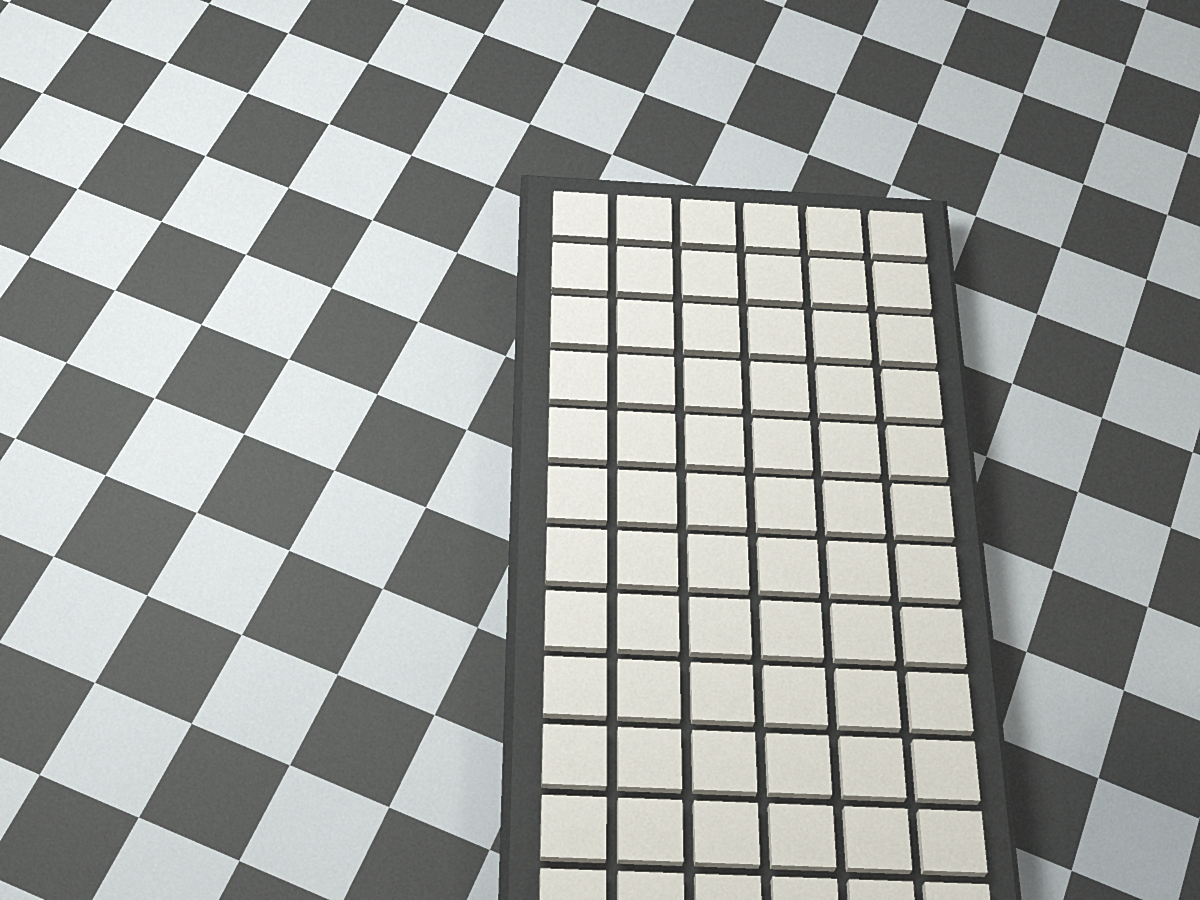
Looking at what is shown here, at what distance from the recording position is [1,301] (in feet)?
1.930

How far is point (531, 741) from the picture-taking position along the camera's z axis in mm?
518

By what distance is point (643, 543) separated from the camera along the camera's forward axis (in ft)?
1.795

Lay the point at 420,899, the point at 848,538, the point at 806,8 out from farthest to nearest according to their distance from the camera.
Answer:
the point at 806,8
the point at 848,538
the point at 420,899

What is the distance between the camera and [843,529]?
1.821 feet

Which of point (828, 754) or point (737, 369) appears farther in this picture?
point (737, 369)

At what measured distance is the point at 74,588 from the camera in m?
0.543

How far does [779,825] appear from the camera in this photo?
50.9cm

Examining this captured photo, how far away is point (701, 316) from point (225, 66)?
0.579 feet

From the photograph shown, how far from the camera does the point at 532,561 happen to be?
545 mm

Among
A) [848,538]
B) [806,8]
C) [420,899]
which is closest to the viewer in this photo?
[420,899]

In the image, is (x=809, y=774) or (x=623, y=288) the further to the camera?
(x=623, y=288)

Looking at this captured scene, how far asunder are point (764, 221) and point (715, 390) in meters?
0.063

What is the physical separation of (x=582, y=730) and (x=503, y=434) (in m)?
0.101

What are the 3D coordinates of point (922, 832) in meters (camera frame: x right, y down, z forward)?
(0.081, 0.096, 0.511)

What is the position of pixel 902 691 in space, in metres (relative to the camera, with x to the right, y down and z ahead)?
(0.079, 0.063, 0.535)

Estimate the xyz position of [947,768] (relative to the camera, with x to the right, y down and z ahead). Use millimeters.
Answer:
(89, 81, 521)

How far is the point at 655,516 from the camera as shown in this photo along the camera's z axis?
55.2cm

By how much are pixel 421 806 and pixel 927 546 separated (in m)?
0.153

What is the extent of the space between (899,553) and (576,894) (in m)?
0.131

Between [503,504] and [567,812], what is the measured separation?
10.0 cm

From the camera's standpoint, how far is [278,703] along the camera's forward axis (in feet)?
1.745
